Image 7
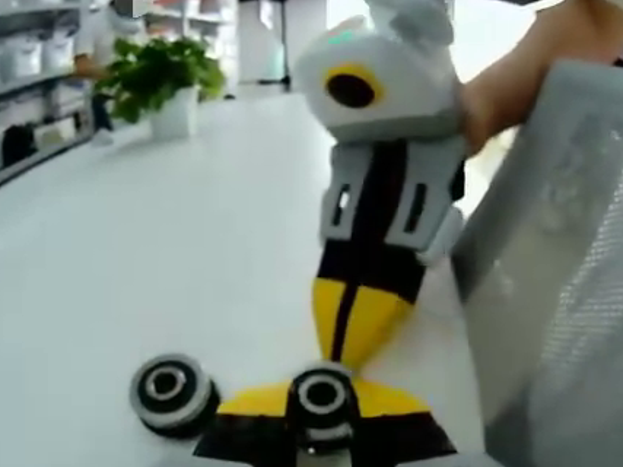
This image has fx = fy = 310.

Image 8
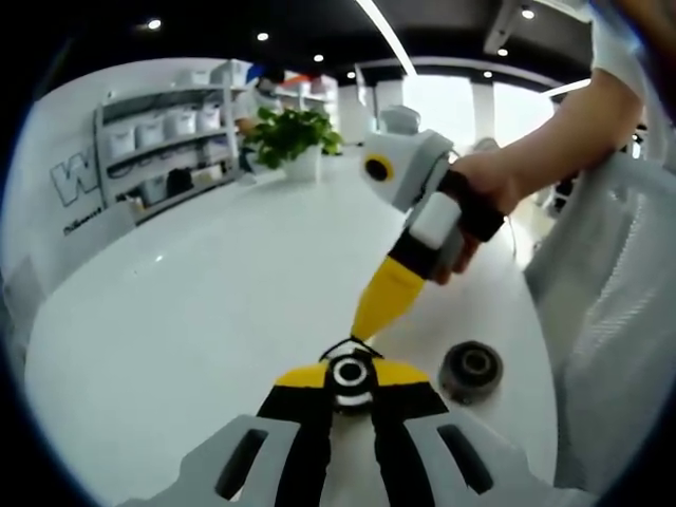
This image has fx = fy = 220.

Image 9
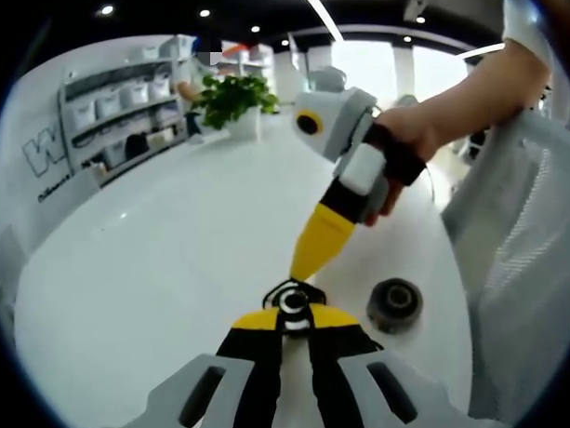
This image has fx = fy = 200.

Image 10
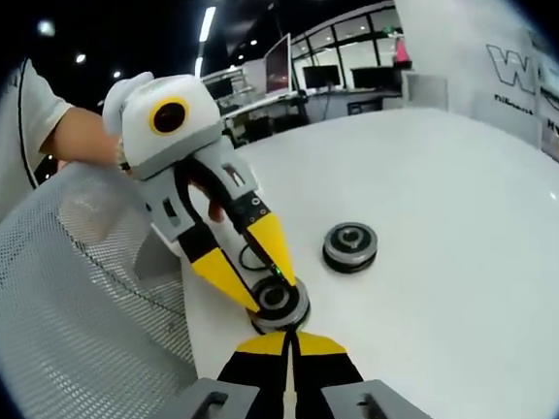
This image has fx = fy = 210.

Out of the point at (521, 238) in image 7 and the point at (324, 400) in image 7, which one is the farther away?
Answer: point at (521, 238) in image 7
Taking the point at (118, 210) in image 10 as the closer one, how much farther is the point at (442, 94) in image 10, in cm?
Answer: 83.9
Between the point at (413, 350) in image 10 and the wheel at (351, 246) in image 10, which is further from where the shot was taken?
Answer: wheel at (351, 246) in image 10
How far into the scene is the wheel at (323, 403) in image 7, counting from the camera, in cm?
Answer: 11.8
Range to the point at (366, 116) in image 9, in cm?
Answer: 13.7
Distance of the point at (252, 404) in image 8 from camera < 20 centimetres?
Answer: yep
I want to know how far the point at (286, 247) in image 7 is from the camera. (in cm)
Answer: 25.9
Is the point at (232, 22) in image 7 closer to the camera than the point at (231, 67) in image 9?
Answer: nope
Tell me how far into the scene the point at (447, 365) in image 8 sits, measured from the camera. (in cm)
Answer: 11.5
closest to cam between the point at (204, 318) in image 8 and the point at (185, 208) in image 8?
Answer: point at (204, 318) in image 8
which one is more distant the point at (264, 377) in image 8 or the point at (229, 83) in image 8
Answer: point at (229, 83) in image 8
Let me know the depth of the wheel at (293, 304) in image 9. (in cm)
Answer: 11.9
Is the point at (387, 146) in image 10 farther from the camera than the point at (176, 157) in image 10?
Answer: yep
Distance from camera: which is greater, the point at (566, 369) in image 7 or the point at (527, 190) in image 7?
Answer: point at (527, 190) in image 7
